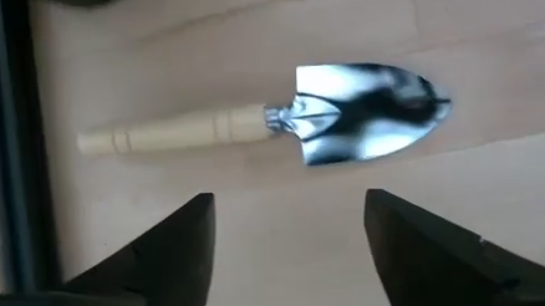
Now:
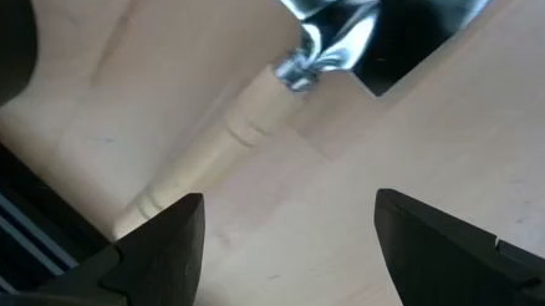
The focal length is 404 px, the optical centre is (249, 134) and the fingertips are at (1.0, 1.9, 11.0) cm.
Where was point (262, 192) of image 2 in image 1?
[198, 179]
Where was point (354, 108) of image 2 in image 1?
[290, 163]
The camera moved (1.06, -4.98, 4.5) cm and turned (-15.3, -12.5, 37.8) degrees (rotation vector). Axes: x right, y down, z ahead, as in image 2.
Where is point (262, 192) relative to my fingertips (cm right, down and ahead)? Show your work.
Same point in image 1: (198, 179)
Lens distortion: small
With the camera's turn undone = (198, 179) rotated by (15.3, 12.5, -37.8) degrees = (284, 71)
Parallax in y = 71 − 192 = -121 px
Pixels from centre = 71 − 134 = -63 px
Depth = (focal length × move down − pixels from centre × move ahead) ÷ parallax = (404 × (-4.98) − (-63) × 4.5) ÷ (-121) = (-2011.92 − (-283.5)) ÷ (-121) = -1728.42 ÷ (-121) = 14.3 cm
Right of the camera = (x − centre x) × depth ÷ focal length = (262 − 249) × 14.3 ÷ 404 = 0.5 cm
Down from the camera = (y − centre y) × depth ÷ focal length = (192 − 134) × 14.3 ÷ 404 = 2.1 cm
From the fingertips = (right, down, depth) − fingertips = (0.5, 2.1, 14.3) − (1.0, 1.9, 11.0) = (-0.5, 0.2, 3.3) cm
Between the fingers? no
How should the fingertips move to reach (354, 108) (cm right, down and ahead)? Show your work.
Same point in image 1: (290, 163)
Lens distortion: small
With the camera's turn undone = (290, 163) rotated by (15.3, 12.5, -37.8) degrees = (353, -3)
Parallax in y = -3 − 108 = -111 px
Pixels from centre = -3 − 134 = -137 px
Depth = (focal length × move down − pixels from centre × move ahead) ÷ parallax = (404 × (-4.98) − (-137) × 4.5) ÷ (-111) = (-2011.92 − (-616.5)) ÷ (-111) = -1395.42 ÷ (-111) = 12.6 cm
Right of the camera = (x − centre x) × depth ÷ focal length = (354 − 249) × 12.6 ÷ 404 = 3.3 cm
Down from the camera = (y − centre y) × depth ÷ focal length = (108 − 134) × 12.6 ÷ 404 = -0.8 cm
From the fingertips = (right, down, depth) − fingertips = (3.3, -0.8, 12.6) − (1.0, 1.9, 11.0) = (2.3, -2.7, 1.6) cm
Between the fingers? no
